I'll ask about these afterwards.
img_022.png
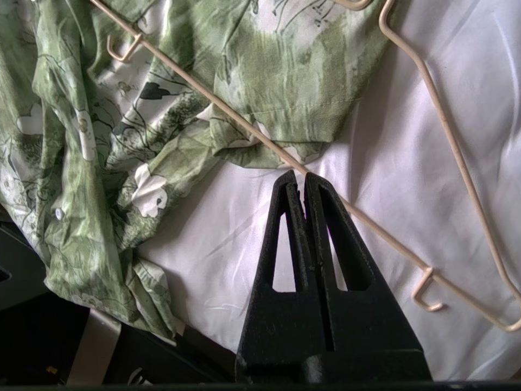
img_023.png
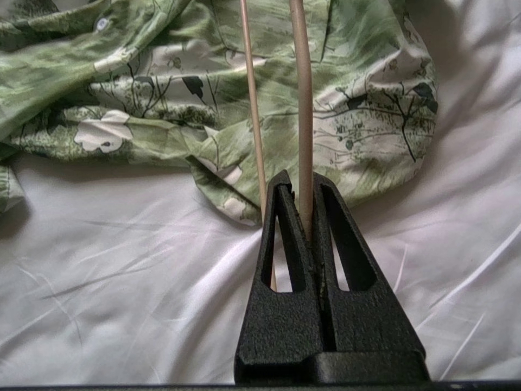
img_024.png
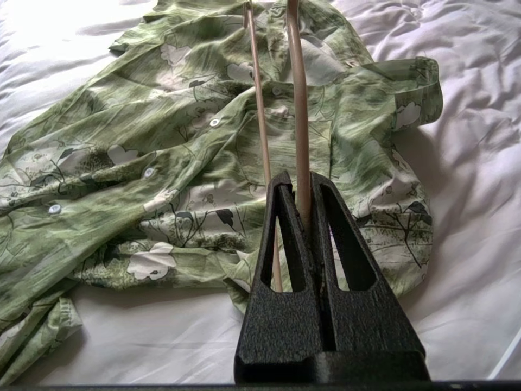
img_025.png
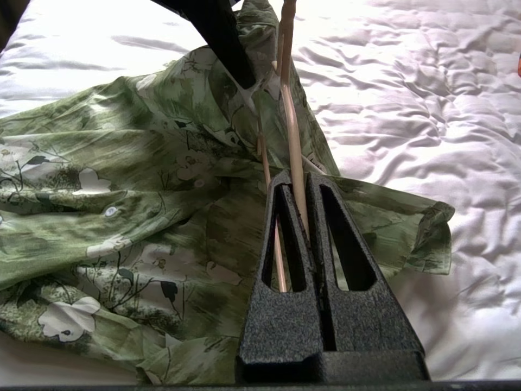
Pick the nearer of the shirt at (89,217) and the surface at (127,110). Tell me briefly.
The shirt at (89,217), I think.
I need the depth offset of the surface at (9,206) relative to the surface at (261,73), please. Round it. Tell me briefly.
4 inches.
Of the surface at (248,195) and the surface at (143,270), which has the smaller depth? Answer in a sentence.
I'd say the surface at (143,270).
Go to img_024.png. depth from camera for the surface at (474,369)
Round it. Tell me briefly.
12 inches from the camera.
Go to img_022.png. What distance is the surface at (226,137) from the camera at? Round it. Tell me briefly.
Roughly 10 inches.
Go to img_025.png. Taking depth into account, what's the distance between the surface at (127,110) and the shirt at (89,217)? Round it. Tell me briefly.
Roughly 6 inches.
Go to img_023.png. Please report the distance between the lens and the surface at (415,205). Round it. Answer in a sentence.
I'd say 12 inches.
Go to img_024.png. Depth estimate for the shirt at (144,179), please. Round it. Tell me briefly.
About 16 inches.
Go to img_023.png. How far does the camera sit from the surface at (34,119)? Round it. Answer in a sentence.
I'd say 12 inches.
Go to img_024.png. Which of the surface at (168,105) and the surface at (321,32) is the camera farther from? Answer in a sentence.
That's the surface at (321,32).
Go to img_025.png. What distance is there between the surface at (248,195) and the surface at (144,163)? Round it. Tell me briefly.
Close to 5 inches.
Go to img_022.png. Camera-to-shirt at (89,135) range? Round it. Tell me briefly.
Roughly 12 inches from the viewpoint.
